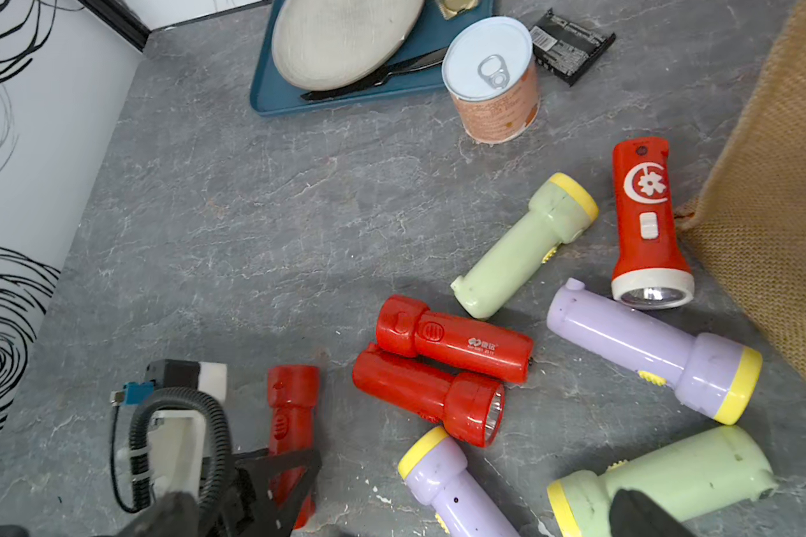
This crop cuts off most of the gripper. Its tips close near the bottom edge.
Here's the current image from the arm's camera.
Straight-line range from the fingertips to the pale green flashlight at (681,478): 0.229 meters.
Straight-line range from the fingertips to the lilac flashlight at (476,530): 0.222 meters.
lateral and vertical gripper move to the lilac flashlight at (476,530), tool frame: Right by 0.045 meters and down by 0.182 meters.
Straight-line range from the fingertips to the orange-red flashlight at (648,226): 0.267 meters.
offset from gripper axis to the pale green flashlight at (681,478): Right by 0.158 meters and down by 0.124 meters.
